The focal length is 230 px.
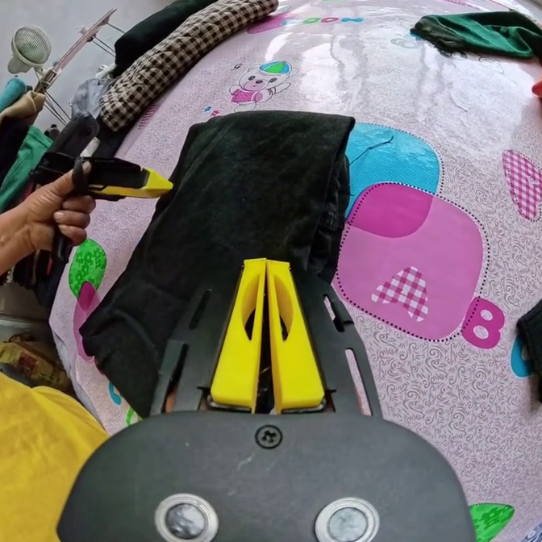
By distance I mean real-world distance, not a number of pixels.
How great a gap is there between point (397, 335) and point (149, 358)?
23.8cm

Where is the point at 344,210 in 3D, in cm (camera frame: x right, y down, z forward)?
(6.7, -5.4, 19.4)

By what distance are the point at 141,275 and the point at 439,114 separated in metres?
0.400

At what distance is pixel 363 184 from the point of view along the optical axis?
0.671 feet

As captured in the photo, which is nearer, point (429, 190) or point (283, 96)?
point (429, 190)

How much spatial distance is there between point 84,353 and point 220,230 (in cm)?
37.1

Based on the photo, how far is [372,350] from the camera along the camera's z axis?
174 millimetres

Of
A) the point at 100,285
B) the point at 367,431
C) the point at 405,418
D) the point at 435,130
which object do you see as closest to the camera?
the point at 367,431

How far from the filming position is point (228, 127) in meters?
0.209

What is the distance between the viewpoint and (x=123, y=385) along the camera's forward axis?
0.712ft

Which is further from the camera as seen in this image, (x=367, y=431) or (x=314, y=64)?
(x=314, y=64)

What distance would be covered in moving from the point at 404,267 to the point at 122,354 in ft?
1.019

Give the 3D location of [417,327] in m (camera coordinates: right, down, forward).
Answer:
(0.122, 0.048, 0.163)

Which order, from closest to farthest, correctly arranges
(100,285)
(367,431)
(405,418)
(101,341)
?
(367,431), (405,418), (101,341), (100,285)

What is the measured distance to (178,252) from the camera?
0.215m

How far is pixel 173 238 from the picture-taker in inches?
8.57

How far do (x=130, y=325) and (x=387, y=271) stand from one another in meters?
0.272

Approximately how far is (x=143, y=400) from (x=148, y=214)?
26.5 cm

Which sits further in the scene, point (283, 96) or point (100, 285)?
point (100, 285)

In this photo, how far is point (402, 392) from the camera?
0.156 m

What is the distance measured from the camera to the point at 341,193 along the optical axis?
18.7 centimetres

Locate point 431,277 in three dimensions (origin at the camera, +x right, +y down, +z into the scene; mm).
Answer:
(138, 7, 166)

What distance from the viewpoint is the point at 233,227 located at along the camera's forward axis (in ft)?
0.634
